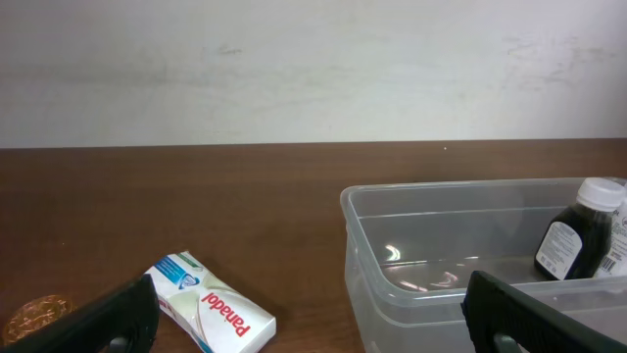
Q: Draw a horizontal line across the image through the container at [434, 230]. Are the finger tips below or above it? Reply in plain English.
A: In the image, the finger tips are below the container at [434, 230].
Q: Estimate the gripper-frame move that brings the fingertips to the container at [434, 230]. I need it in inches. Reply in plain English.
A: Using the gripper's own axes, the move from the fingertips to the container at [434, 230] is 4.9 in right, 4.8 in down and 7.8 in forward.
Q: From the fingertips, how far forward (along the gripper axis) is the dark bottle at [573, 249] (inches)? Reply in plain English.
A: Moving straight along its axis, the tool tip reaches the level of the dark bottle at [573, 249] after 6.7 in.
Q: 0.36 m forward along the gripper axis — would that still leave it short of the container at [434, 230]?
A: no
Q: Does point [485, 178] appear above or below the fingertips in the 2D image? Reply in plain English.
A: In the 2D image, point [485, 178] is above the fingertips.
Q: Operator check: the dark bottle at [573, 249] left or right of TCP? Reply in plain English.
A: With respect to the fingers, the dark bottle at [573, 249] is located on the right.
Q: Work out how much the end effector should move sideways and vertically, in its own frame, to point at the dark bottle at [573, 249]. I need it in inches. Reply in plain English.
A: The sideways and vertical offset from the gripper's axis to the dark bottle at [573, 249] is 9.8 in right and 4.8 in down.
